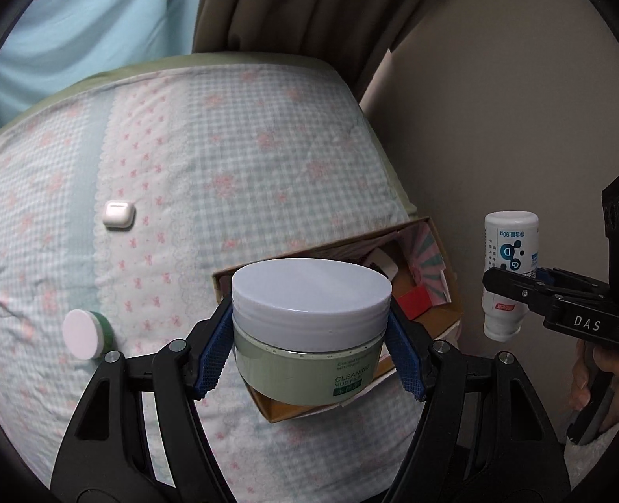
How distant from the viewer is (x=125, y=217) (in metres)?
0.285

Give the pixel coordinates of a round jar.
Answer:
(310, 310)

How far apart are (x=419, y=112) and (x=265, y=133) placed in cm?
44.5

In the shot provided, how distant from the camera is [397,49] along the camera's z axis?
505mm

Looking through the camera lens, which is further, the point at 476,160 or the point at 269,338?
the point at 476,160

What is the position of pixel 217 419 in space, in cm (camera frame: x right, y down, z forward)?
(-13.0, 24.1, 26.6)

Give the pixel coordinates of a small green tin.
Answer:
[87,333]

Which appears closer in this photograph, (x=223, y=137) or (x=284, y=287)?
(x=284, y=287)

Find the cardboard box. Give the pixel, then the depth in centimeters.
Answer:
(440, 322), 31.8 centimeters

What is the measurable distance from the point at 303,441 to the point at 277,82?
0.698 metres

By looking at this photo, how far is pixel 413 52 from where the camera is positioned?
467mm

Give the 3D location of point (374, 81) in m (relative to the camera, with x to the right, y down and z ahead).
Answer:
(0.221, -0.570, 0.650)

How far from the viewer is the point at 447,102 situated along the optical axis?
17.79 inches

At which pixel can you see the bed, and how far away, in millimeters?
[231,152], 378 millimeters

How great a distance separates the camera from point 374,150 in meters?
0.468

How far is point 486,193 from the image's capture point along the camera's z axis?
44.2 centimetres

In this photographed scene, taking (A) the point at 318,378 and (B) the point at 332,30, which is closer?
(A) the point at 318,378

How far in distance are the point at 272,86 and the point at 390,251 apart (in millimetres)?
432

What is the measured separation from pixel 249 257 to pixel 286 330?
284 millimetres

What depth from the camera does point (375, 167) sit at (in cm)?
46.1

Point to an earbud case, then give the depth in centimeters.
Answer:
[119, 214], 28.1 centimeters

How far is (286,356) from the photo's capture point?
7.5 centimetres
